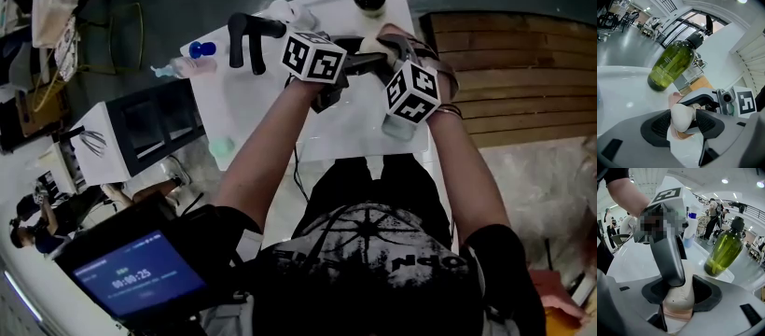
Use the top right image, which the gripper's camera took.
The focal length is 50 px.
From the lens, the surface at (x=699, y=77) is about 204 cm away.
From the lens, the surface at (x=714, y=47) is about 164 cm away.
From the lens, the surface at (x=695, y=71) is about 190 cm away.
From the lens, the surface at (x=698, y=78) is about 206 cm away.
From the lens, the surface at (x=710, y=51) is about 177 cm away.
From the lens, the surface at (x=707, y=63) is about 138 cm away.
